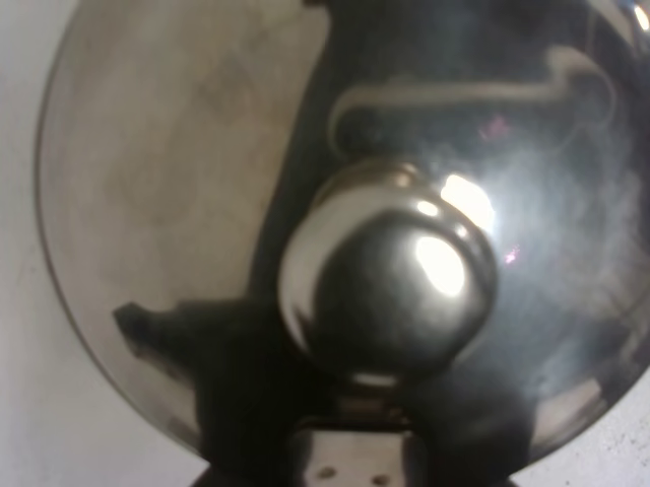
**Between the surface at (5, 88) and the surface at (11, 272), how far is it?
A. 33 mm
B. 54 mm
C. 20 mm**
B

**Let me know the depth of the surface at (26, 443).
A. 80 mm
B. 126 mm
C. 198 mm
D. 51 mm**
C

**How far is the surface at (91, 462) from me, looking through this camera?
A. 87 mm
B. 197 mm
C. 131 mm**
B

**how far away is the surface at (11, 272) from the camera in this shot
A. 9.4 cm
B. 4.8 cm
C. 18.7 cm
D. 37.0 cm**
C

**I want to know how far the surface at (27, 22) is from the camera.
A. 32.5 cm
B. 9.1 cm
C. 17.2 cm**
C

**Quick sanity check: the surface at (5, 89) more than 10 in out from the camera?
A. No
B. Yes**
A

